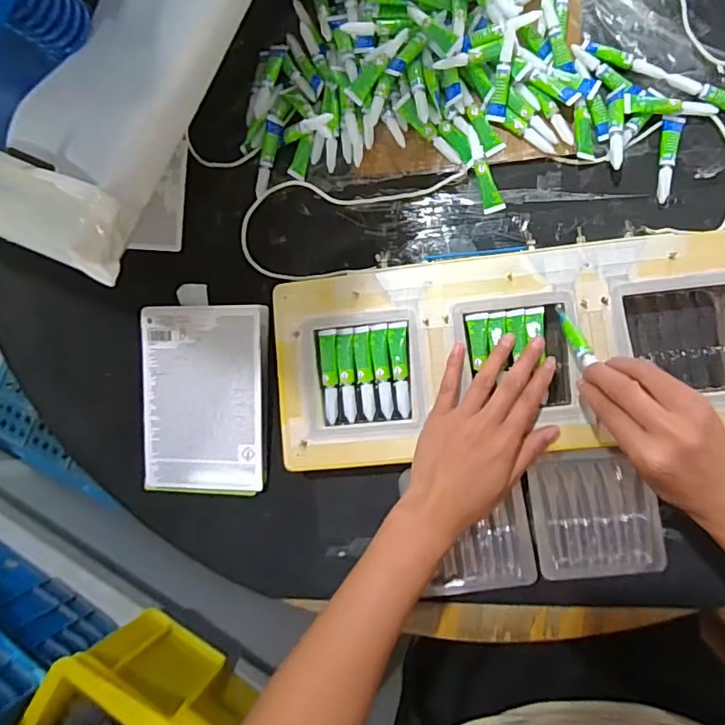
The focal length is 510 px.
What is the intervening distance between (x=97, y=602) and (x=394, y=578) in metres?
0.565

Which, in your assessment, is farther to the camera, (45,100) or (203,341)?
(203,341)

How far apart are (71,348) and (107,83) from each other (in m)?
0.289

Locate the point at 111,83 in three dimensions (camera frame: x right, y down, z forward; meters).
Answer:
(-0.178, -0.203, 0.373)

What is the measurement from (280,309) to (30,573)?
58.8 centimetres

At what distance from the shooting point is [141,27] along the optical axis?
14.40 inches

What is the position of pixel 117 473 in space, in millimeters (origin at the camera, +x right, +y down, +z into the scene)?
(-232, 102, 553)

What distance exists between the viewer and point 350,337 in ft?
1.533

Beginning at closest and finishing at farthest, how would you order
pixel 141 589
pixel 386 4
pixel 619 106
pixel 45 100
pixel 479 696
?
pixel 45 100 < pixel 619 106 < pixel 386 4 < pixel 479 696 < pixel 141 589

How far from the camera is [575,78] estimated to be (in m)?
0.430

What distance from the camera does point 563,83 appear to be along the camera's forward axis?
1.422 ft

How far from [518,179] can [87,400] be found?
0.481 metres

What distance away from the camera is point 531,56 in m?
0.428

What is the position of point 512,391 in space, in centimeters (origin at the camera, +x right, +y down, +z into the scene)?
(12.2, 2.1, 40.2)

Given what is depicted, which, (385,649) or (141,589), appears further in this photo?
(141,589)

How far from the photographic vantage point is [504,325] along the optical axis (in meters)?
0.436

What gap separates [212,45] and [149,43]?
45mm

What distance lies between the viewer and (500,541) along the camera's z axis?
454 mm

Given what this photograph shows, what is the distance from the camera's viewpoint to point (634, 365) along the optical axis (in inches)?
13.05

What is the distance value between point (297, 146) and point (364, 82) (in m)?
0.092

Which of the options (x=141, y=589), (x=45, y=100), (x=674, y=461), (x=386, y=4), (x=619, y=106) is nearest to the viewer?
(x=674, y=461)

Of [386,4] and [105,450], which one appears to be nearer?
[386,4]

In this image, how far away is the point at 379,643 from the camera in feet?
1.268
